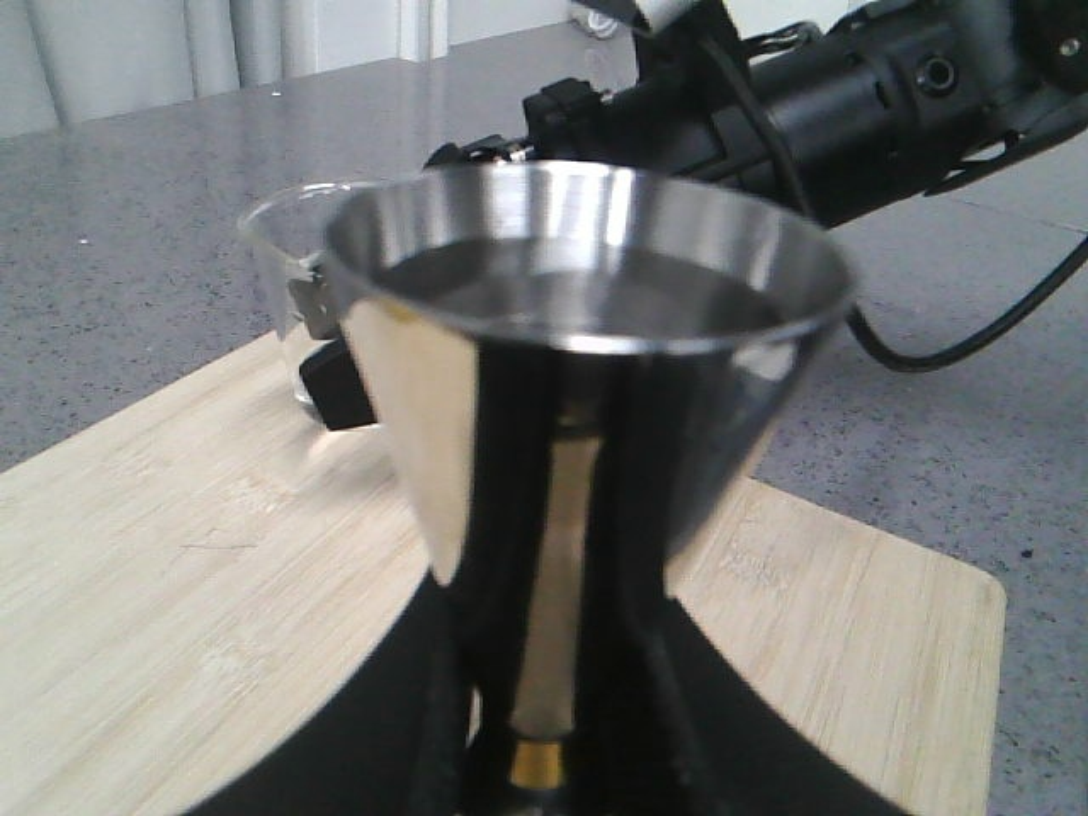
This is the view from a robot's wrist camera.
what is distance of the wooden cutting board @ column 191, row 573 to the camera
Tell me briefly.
The wooden cutting board @ column 191, row 573 sits about 9.1 inches away.
